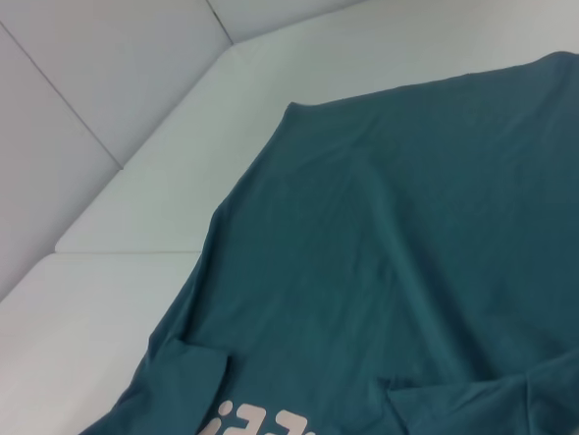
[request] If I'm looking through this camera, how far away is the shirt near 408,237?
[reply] Approximately 52.9 cm.
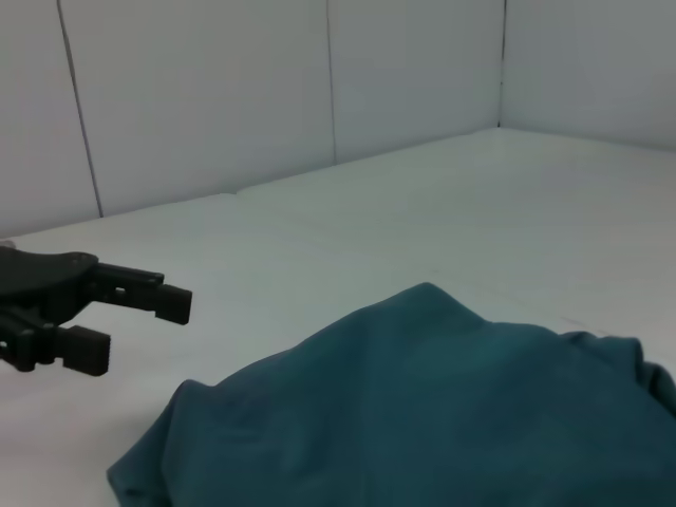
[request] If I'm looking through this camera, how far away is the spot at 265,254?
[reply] Approximately 70.1 cm.
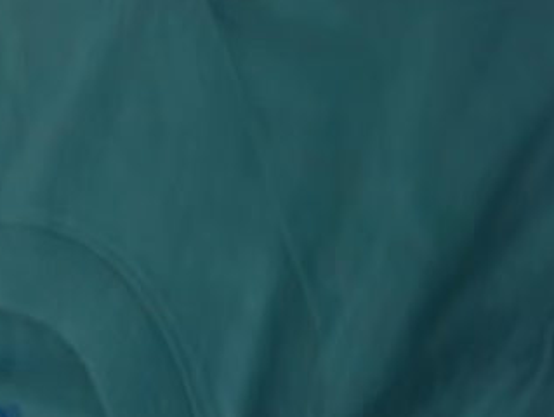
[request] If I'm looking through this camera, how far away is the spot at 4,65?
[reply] Approximately 31.2 cm.
